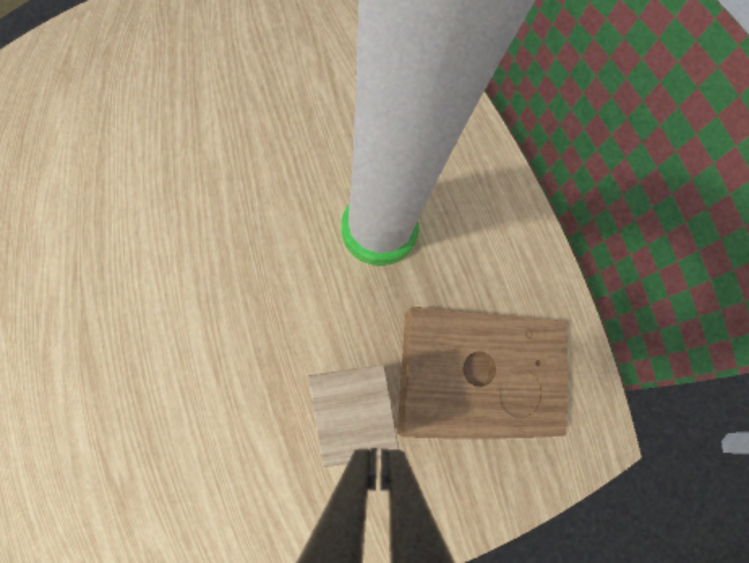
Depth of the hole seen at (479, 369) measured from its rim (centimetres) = 1.9
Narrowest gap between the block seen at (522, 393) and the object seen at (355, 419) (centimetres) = 2.2
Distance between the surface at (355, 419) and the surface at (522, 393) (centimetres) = 21.5
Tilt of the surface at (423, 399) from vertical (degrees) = 90
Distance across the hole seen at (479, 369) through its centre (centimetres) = 3.7
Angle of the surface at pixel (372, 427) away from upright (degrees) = 90
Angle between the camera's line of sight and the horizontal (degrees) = 71
